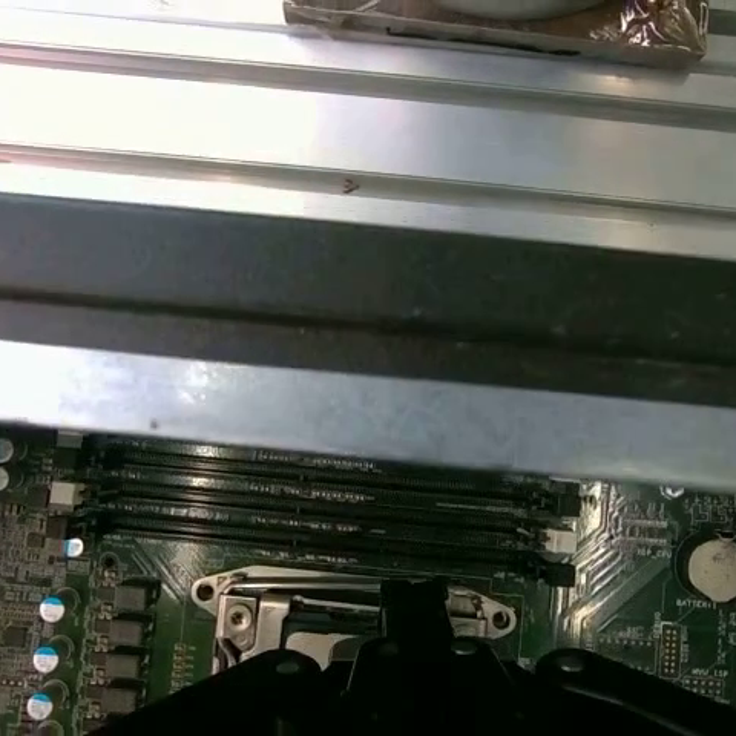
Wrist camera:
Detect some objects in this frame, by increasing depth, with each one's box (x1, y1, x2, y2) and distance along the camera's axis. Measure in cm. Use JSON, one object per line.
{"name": "black memory slot", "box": [97, 514, 546, 577], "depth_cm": 19.2}
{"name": "black memory slot", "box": [95, 495, 541, 557], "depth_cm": 19.3}
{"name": "black memory slot", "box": [98, 469, 550, 532], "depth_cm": 19.4}
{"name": "black memory slot", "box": [90, 437, 580, 517], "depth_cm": 19.4}

